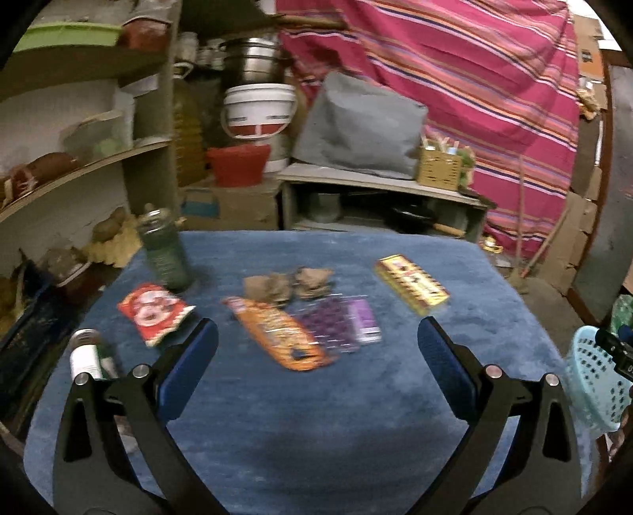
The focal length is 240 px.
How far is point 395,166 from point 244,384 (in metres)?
0.804

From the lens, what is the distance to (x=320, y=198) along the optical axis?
2.926 ft

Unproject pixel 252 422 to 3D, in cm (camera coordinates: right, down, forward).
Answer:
(-5.9, 15.6, 18.0)

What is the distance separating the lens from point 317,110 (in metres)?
0.825

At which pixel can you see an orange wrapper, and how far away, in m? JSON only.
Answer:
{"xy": [283, 335], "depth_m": 0.261}

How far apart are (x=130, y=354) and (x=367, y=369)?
28.4 cm

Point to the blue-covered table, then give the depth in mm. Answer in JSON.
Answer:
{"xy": [316, 435], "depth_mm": 172}

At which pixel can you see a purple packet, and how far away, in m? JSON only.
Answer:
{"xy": [344, 323], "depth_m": 0.291}

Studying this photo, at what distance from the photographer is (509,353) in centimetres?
22.9

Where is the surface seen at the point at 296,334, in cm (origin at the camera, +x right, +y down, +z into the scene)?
(-2.3, 9.1, 26.3)

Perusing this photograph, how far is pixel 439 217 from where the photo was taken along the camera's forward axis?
89.6 cm

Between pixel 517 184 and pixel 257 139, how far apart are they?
1408 millimetres

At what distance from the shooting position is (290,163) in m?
1.020

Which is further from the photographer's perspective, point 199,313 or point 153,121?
point 153,121

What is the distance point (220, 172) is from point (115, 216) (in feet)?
1.326

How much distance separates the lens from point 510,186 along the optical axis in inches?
40.79

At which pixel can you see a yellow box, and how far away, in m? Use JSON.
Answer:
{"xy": [411, 285], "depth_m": 0.332}

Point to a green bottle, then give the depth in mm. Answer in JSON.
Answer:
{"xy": [164, 249], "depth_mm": 261}

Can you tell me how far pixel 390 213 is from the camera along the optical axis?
0.872 meters

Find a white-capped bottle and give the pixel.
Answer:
(89, 356)

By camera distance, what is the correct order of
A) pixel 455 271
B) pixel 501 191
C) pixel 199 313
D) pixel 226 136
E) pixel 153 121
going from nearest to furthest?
pixel 199 313
pixel 455 271
pixel 153 121
pixel 226 136
pixel 501 191

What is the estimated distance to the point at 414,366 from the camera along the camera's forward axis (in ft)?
0.780

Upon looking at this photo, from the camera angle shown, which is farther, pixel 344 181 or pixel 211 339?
pixel 344 181
